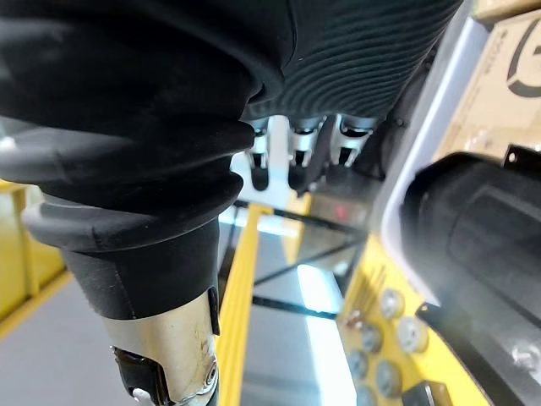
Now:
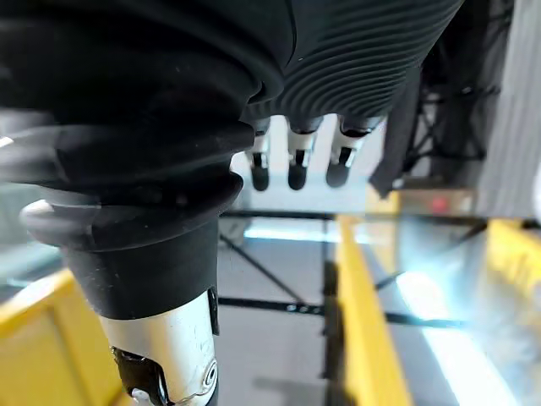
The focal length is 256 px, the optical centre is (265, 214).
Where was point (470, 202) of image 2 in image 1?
[365, 215]
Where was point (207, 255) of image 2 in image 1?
on the gripper
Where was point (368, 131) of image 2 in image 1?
on the gripper
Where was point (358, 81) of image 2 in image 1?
on the gripper
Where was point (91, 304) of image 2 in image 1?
on the gripper
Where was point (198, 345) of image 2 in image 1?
on the gripper
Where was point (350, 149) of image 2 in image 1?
on the gripper
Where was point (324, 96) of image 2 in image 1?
on the gripper
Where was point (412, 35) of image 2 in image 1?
on the gripper
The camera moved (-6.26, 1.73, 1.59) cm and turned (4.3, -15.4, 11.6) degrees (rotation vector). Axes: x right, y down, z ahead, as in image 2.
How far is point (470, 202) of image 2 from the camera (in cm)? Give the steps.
In image 1: (365, 215)
Lens distortion: small
Without the rotation = (365, 215) rotated by (-4.3, 15.4, -11.6) degrees = (455, 205)
Disparity in x = 455 - 470 = -15 px
Pixels from centre = 455 - 265 = 190 px
Depth = (focal length · move right - pixels from centre · move ahead) / disparity = (256 · (-6.26) - 190 · 1.59) / (-15) = (-1602.56 - 302.1) / (-15) = -1904.66 / (-15) = 127.0 cm
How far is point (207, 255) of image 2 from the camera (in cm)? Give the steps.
In image 1: it moves with the camera, so can't triangulate
Depth by eye ≈ 7.2 cm
